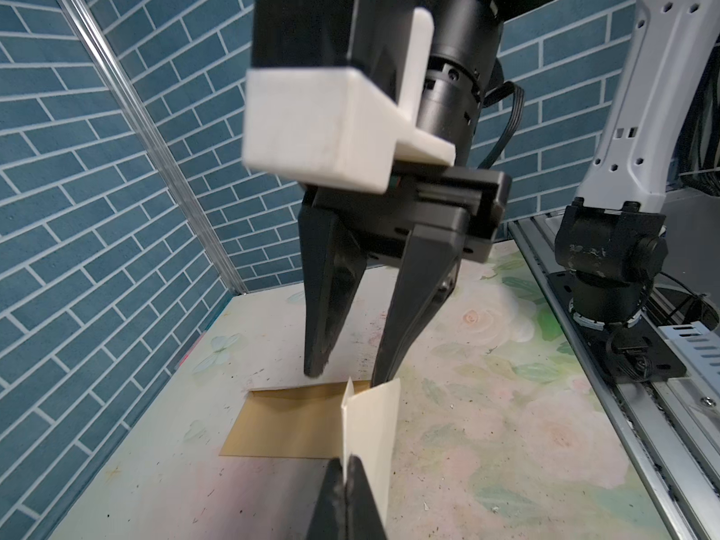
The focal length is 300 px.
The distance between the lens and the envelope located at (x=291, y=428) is 41cm.
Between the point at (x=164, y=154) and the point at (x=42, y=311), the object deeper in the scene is the point at (x=164, y=154).
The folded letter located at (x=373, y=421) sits 12cm from the camera.
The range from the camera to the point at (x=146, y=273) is 63cm.
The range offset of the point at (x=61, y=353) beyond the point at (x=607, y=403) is 13cm.
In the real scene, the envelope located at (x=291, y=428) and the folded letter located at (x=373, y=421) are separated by 35cm, point to point.
